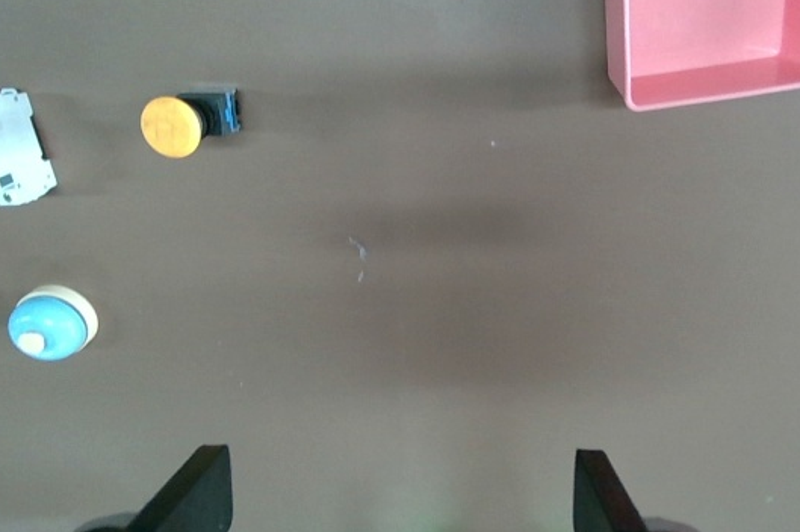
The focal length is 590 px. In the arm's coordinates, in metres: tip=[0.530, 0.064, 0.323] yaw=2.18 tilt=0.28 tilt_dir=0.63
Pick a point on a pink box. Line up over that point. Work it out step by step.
Pink box: at (734, 3)
Going straight down, the gripper lands at: (425, 167)
Error right in the image ≈ 0.225 m
Error up in the image ≈ 0.122 m
Image right, in the arm's axes = (cos(yaw), sin(yaw)) = (cos(2.18), sin(2.18)) = (-0.572, 0.820)
Image up, in the arm's axes = (-sin(yaw), cos(yaw)) = (-0.820, -0.572)
Move = error right * image right + error up * image up = 0.225 * (-0.572, 0.820) + 0.122 * (-0.820, -0.572) = (-0.229, 0.115) m
New position = tip + move = (0.530, 0.064) + (-0.229, 0.115) = (0.301, 0.179) m
Distance to move = sqrt((-0.229)^2 + 0.115^2) = 0.256 m
Lined up to begin with (within 0.02 m)? 0.256 >= 0.02, so no
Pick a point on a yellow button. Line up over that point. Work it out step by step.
Yellow button: at (173, 127)
Going straight down, the gripper lands at: (425, 167)
Error right in the image ≈ -0.159 m
Error up in the image ≈ 0.050 m
Image right, in the arm's axes = (cos(yaw), sin(yaw)) = (cos(2.18), sin(2.18)) = (-0.572, 0.820)
Image up, in the arm's axes = (-sin(yaw), cos(yaw)) = (-0.820, -0.572)
Move = error right * image right + error up * image up = -0.159 * (-0.572, 0.820) + 0.050 * (-0.820, -0.572) = (0.050, -0.159) m
New position = tip + move = (0.530, 0.064) + (0.050, -0.159) = (0.580, -0.095) m
Distance to move = sqrt(0.050^2 + (-0.159)^2) = 0.167 m
Lined up to begin with (within 0.02 m)? 0.167 >= 0.02, so no
